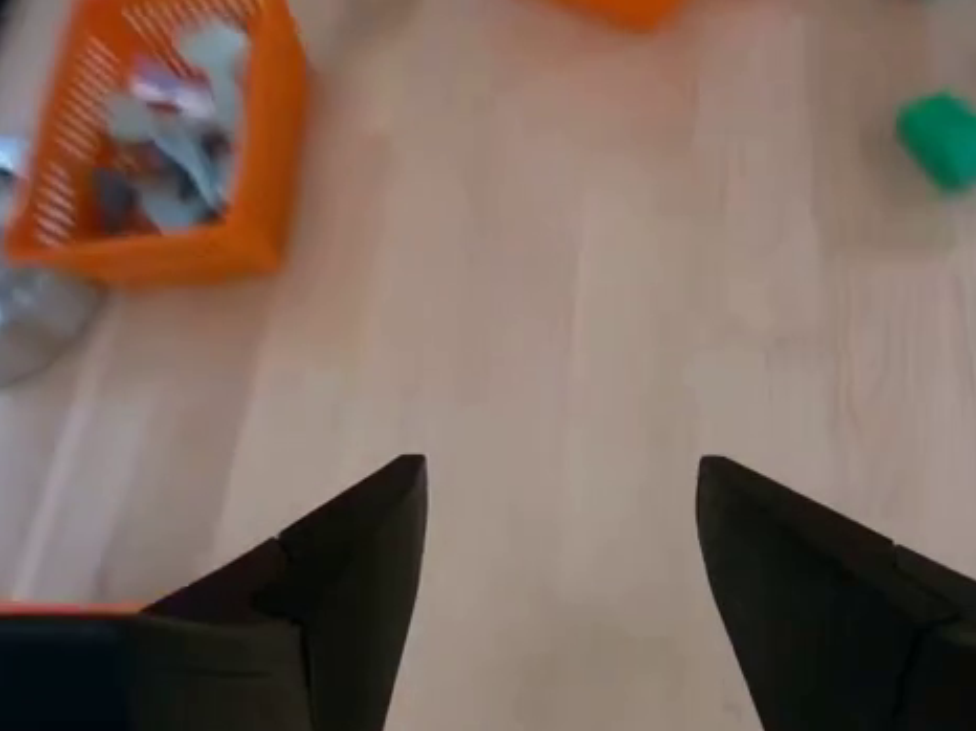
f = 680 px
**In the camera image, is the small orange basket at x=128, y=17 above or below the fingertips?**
above

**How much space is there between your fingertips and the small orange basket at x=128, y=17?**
36 centimeters

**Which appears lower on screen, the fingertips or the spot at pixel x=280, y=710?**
the spot at pixel x=280, y=710

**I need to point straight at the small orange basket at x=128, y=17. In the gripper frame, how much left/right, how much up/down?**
20 centimeters left / 11 centimeters up

